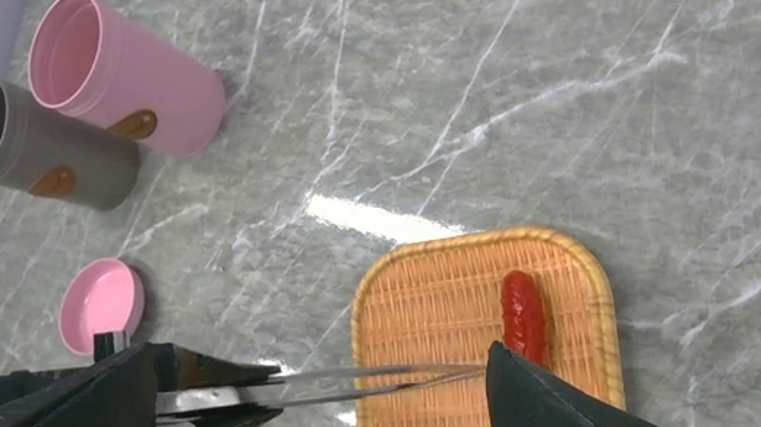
**Question:** In the direction the gripper is pointing, how far off is the pink cup near (104, 70)? In centimeters, please. Number only.
**Answer:** 37.2

**Question:** distance from camera to the woven orange tray near (426, 304)? In centimeters, please. Number only.
**Answer:** 46.3

**Question:** Find the left/right offset of the pink cup near (104, 70) relative to the tips of the gripper. In centimeters, please. Number only. Count right as positive.
**Answer:** -19.9

**Question:** Is the woven orange tray near (426, 304) found on the right side of the jaws from the camera's view?
**Answer:** Yes.

